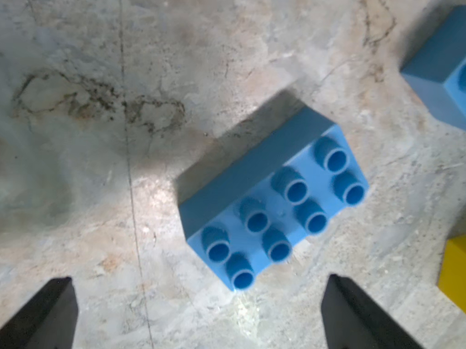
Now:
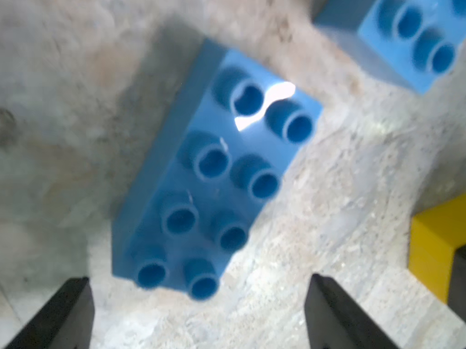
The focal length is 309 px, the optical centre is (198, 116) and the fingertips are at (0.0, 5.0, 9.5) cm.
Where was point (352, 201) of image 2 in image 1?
[403, 217]
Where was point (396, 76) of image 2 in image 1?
[463, 120]
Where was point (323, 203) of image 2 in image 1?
[381, 214]
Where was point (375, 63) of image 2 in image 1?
[445, 108]
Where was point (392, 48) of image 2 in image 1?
out of view
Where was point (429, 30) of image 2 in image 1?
out of view
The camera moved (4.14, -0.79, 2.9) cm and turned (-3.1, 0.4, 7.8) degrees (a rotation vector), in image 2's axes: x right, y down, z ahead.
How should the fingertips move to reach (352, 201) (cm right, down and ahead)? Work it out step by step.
In image 1: (403, 217)
Lens distortion: small
Without the rotation = (403, 217) rotated by (3.1, -0.4, -7.8) degrees = (408, 171)
Disparity in x = 408 - 352 = 56 px
Pixels from centre = 408 - 198 = 210 px
Depth = (focal length * move right - pixels from centre * move ahead) / disparity = (309 * 4.14 - 210 * 2.9) / 56 = (1279.26 - 609) / 56 = 670.26 / 56 = 12.0 cm
Right of the camera ≈ 6.0 cm
Down from the camera ≈ 3.1 cm
From the fingertips = (right, down, depth) - fingertips = (6.0, 3.1, 12.0) - (0.0, 5.0, 9.5) = (6.0, -1.9, 2.5) cm
Between the fingers? no
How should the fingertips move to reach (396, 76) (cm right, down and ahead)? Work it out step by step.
In image 1: (463, 120)
Lens distortion: small
Without the rotation = (463, 120) rotated by (3.1, -0.4, -7.8) degrees = (457, 68)
Disparity in x = 457 - 396 = 61 px
Pixels from centre = 457 - 198 = 259 px
Depth = (focal length * move right - pixels from centre * move ahead) / disparity = (309 * 4.14 - 259 * 2.9) / 61 = (1279.26 - 751.1) / 61 = 528.16 / 61 = 8.7 cm
Right of the camera = (x - centre x) * depth / focal length = (396 - 198) * 8.7 / 309 = 5.6 cm
Down from the camera = (y - centre y) * depth / focal length = (76 - 116) * 8.7 / 309 = -1.1 cm
From the fingertips = (right, down, depth) - fingertips = (5.6, -1.1, 8.7) - (0.0, 5.0, 9.5) = (5.6, -6.1, -0.8) cm
Between the fingers? no
